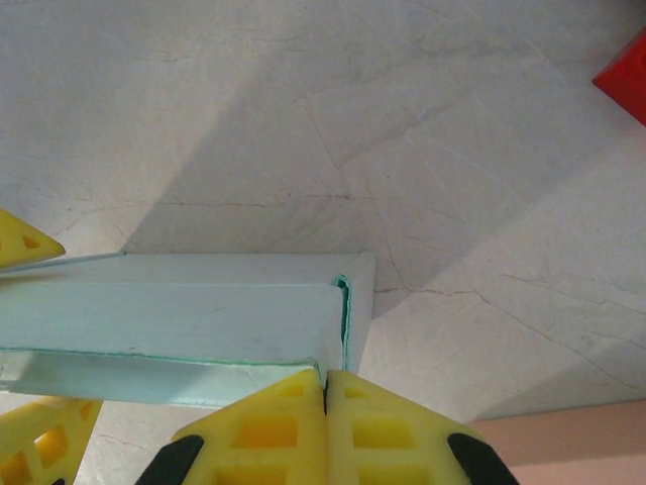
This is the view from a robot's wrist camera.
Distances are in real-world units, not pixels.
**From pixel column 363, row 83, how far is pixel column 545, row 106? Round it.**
Approx. 0.09m.

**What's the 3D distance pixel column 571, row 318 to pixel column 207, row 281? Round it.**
Approx. 0.18m.

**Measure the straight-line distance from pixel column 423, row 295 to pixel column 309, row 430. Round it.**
Approx. 0.16m.

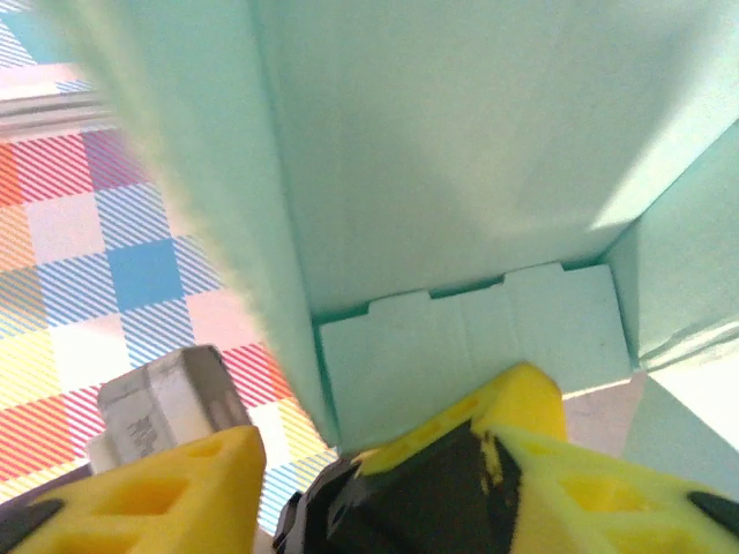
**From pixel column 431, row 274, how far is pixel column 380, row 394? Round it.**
Approx. 0.04m.

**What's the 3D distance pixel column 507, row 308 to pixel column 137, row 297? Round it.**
Approx. 0.60m.

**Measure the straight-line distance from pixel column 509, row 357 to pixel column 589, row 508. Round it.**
Approx. 0.07m.

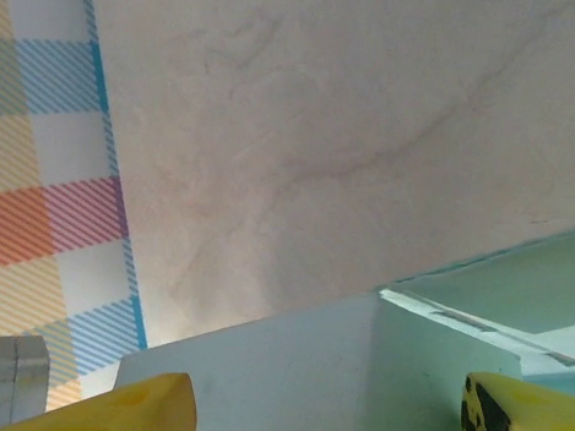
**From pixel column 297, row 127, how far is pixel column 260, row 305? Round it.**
Approx. 0.17m.

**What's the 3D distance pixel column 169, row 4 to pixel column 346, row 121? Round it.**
Approx. 0.24m.

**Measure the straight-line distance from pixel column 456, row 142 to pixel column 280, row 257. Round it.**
Approx. 0.19m.

